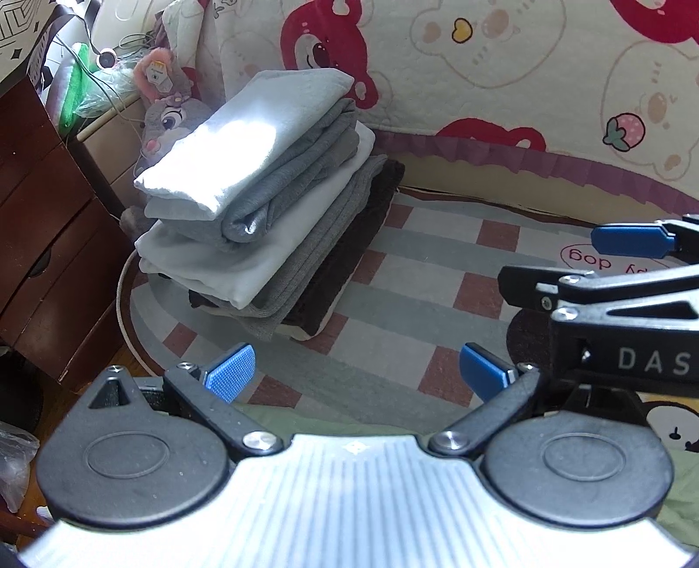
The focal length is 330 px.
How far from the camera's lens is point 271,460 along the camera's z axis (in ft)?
0.193

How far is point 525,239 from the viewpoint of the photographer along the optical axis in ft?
1.655

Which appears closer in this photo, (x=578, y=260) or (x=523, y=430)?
(x=523, y=430)

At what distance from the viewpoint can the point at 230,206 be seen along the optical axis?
31.3cm

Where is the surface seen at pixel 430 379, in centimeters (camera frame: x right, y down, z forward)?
(10.1, 12.4, 39.9)

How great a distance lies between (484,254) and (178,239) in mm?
464

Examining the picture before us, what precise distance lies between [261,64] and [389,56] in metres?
0.304

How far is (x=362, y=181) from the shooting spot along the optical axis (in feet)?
1.484

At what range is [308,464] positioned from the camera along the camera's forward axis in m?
0.058

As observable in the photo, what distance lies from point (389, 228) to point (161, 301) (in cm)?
48.7

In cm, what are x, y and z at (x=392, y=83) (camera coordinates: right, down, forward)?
(7.5, -36.1, 51.5)

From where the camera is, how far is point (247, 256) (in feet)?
1.123

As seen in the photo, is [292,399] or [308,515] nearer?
[308,515]

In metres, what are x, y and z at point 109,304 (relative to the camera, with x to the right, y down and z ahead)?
(-0.525, 0.047, 0.570)

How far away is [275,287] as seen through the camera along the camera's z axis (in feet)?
1.191

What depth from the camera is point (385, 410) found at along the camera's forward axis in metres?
0.386

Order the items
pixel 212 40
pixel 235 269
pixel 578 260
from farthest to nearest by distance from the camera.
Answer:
pixel 212 40
pixel 578 260
pixel 235 269

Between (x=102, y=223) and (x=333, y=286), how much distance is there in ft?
1.618

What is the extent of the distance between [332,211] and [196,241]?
17.8cm

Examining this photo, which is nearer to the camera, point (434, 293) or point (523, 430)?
point (523, 430)

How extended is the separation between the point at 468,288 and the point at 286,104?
362mm

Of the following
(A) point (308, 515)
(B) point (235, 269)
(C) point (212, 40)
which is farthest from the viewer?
(C) point (212, 40)

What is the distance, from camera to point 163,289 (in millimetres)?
629
